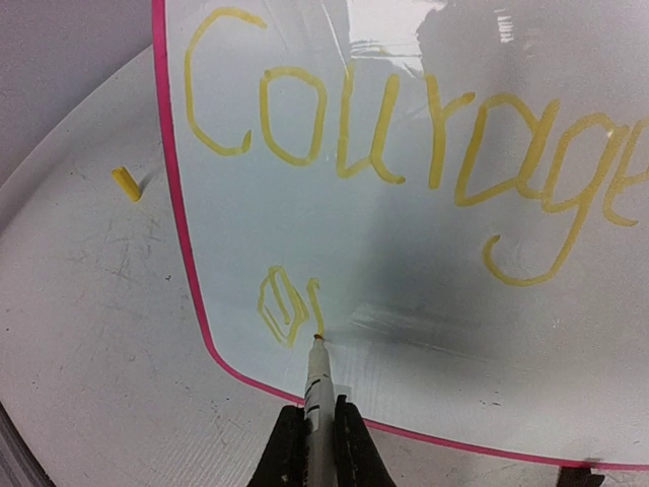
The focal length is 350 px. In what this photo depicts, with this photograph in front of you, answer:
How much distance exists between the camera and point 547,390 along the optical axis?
0.12 metres

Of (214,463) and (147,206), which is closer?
(214,463)

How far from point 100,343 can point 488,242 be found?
0.28m

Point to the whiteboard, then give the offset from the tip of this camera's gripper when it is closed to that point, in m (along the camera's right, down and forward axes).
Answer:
(335, 237), offset (0.004, -0.054, 0.022)

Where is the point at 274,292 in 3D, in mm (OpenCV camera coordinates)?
(-17, 19, 141)

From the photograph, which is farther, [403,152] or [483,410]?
[483,410]

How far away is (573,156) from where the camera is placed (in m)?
0.07

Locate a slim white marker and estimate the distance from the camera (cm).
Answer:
(315, 377), 10.6 cm

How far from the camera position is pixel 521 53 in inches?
2.63

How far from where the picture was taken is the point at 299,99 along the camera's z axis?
0.309ft

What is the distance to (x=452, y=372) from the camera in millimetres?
129

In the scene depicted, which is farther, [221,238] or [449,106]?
[221,238]

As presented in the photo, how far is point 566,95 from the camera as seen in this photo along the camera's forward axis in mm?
67

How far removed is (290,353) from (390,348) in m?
0.05

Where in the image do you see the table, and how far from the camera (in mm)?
(81, 346), 240 mm

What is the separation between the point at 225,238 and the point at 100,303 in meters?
0.20

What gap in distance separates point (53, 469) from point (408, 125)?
0.33 m

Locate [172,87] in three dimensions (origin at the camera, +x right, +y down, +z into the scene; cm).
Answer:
(-5.0, -5.4, 10.6)

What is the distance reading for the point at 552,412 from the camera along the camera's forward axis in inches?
4.93

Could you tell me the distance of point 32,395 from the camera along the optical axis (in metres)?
0.22
